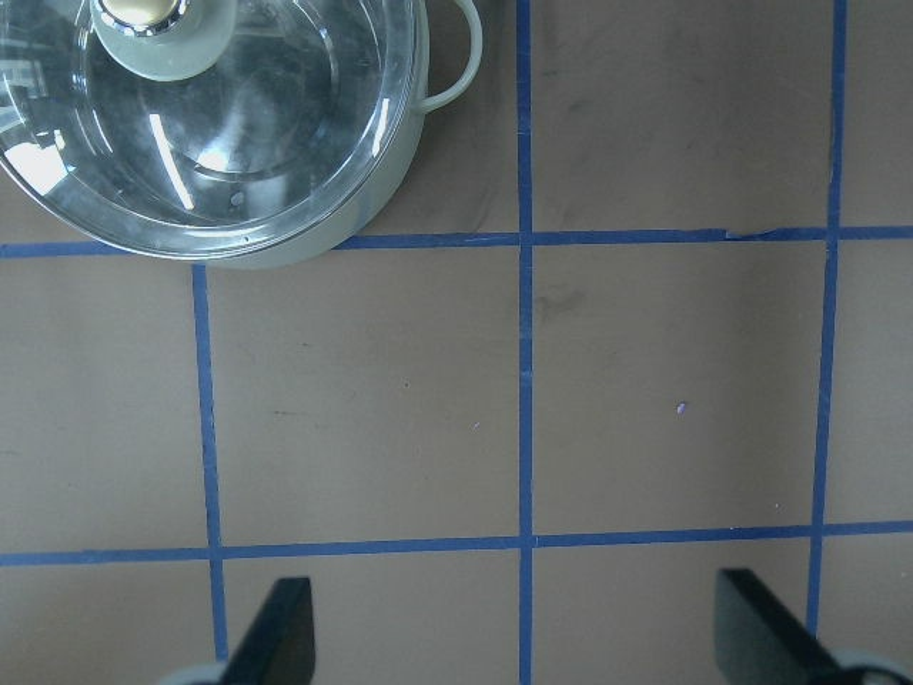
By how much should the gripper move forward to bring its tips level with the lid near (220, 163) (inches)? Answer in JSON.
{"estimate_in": 9.3}
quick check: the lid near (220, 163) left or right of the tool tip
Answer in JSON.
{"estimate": "left"}
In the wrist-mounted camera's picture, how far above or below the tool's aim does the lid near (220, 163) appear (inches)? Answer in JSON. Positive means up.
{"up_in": 5.6}
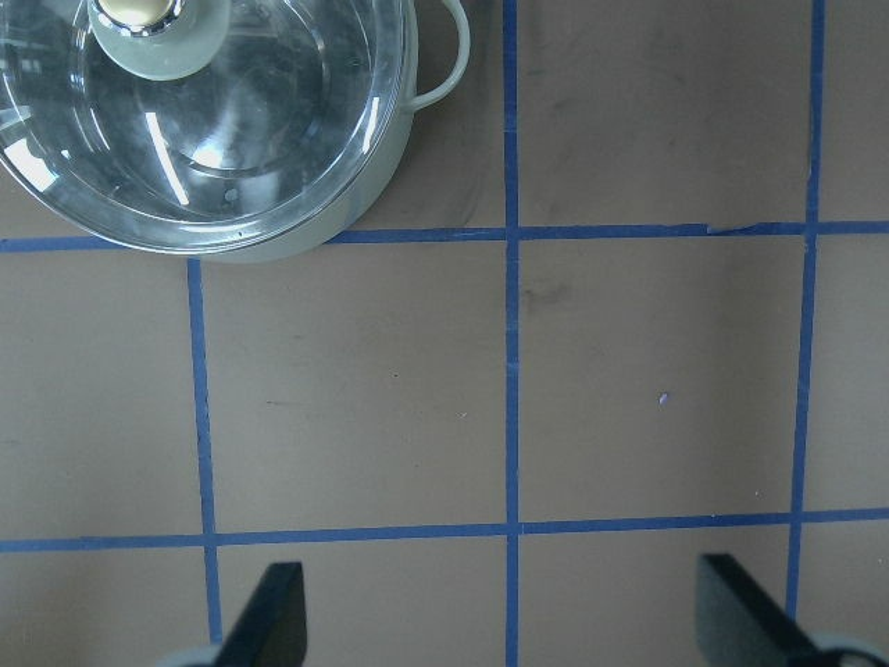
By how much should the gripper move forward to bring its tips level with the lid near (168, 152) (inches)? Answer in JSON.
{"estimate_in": 9.1}
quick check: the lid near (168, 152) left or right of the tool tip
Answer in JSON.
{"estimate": "left"}
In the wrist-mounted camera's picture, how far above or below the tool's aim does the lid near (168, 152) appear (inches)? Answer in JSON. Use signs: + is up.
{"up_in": 5.7}
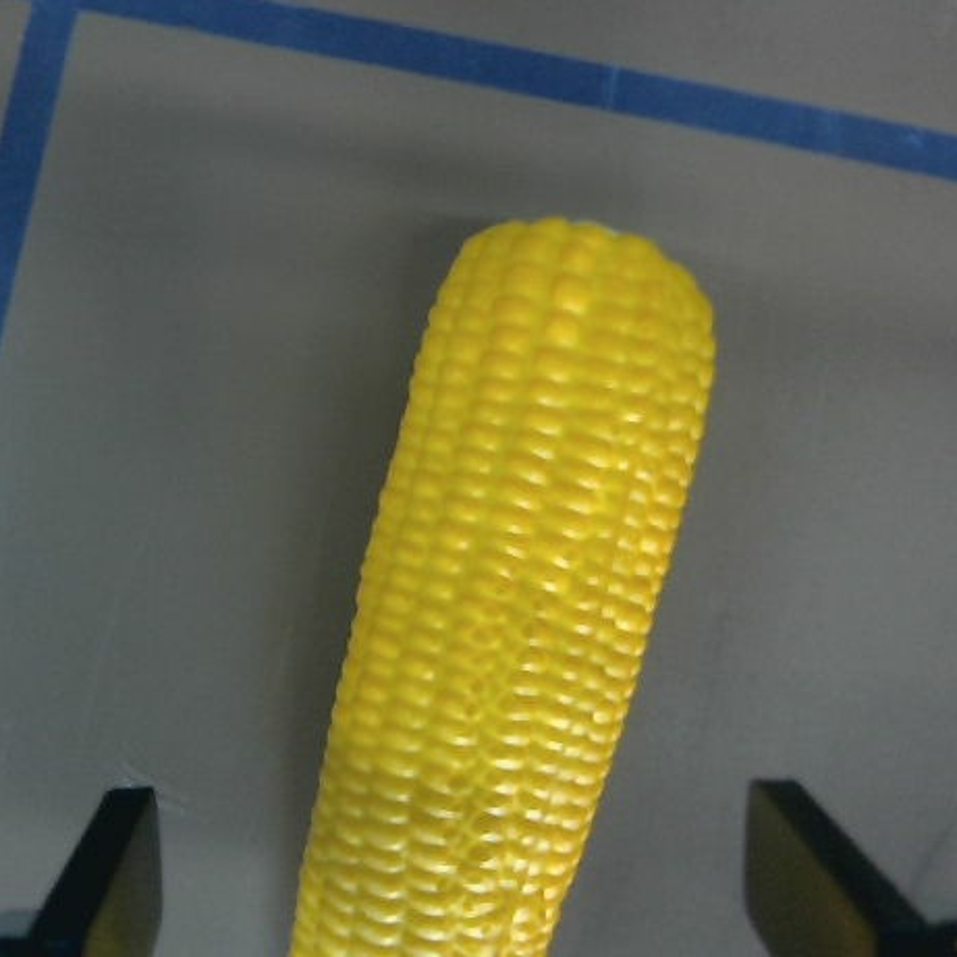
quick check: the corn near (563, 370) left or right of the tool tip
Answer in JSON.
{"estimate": "right"}
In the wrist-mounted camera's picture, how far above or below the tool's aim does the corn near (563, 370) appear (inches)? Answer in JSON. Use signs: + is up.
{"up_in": 2.9}
